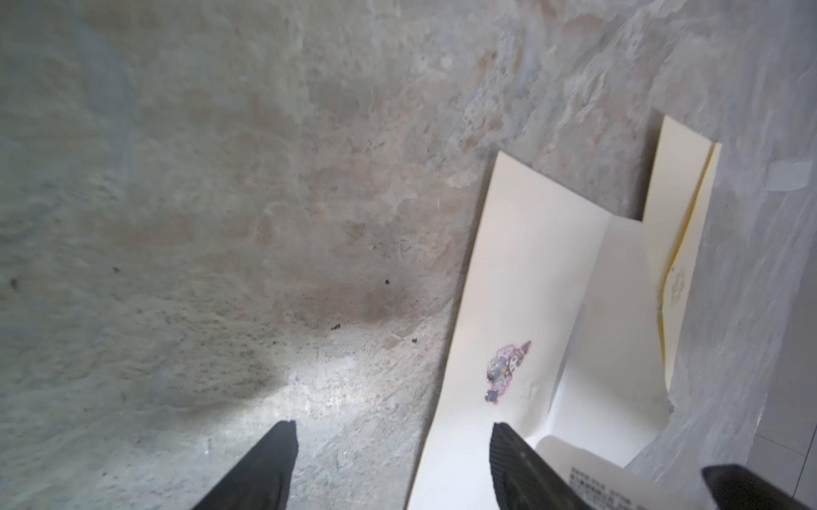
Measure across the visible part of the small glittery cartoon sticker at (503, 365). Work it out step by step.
Physical size ~ 3.4 cm
Opposite edges: (485, 398), (515, 345)
Size in pixels = sqrt((515 - 485)**2 + (398 - 345)**2) = 61 px
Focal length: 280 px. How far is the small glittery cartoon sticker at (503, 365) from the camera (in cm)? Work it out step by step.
Depth = focal length * physical size / size in pixels = 280 * 3.4 / 61 = 15.6 cm
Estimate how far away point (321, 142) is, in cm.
10.3
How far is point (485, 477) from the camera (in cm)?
17.5
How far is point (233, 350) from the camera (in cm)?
10.2
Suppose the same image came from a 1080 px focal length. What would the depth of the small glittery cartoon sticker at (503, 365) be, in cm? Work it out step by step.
Depth = focal length * physical size / size in pixels = 1080 * 3.4 / 61 = 60.2 cm
